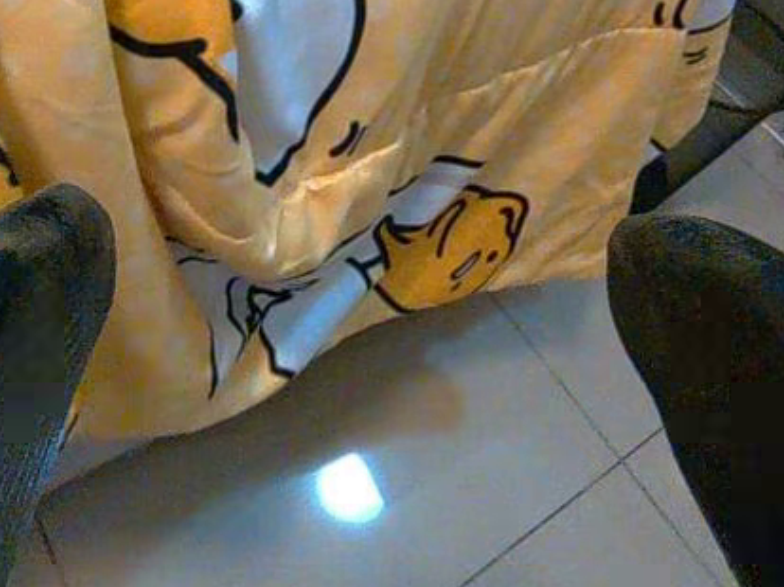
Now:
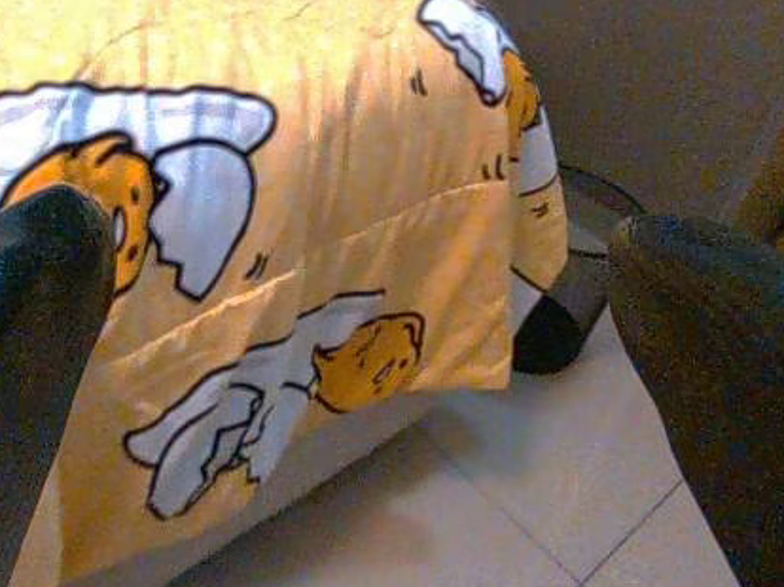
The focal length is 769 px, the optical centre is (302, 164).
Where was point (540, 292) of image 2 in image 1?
[661, 152]
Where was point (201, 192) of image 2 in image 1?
[279, 23]
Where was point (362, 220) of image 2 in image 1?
[492, 69]
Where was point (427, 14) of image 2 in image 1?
out of view
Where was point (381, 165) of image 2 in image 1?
out of view
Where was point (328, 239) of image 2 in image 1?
[444, 95]
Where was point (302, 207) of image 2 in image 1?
[421, 54]
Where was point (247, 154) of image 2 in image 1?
out of view
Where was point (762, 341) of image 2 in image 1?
on the gripper
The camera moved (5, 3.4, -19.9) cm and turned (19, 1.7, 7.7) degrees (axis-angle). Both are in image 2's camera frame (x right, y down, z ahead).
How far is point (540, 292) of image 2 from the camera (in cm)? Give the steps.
Match in image 1: (661, 152)
Lens distortion: small
Without the rotation = (661, 152) rotated by (-19, -1.7, -7.7) degrees = (660, 364)
Parallax in x = 660 - 540 = 120 px
Pixels from centre = 660 - 302 = 358 px
Depth = (focal length × move right - pixels from centre × move ahead) / parallax = (769 × 5 - 358 × (-19.9)) / 120 = (3845 - (-7124.2)) / 120 = 10969.2 / 120 = 91.4 cm
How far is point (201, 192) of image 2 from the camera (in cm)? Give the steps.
Match in image 1: (279, 23)
Lens distortion: small
Without the rotation = (279, 23) rotated by (-19, -1.7, -7.7) degrees = (255, 286)
Parallax in y = 286 - 192 = 94 px
Pixels from centre = 286 - 164 = 122 px
Depth = (focal length × move down - pixels from centre × move ahead) / parallax = (769 × 3.4 - 122 × (-19.9)) / 94 = (2614.6 - (-2427.8)) / 94 = 5042.4 / 94 = 53.6 cm
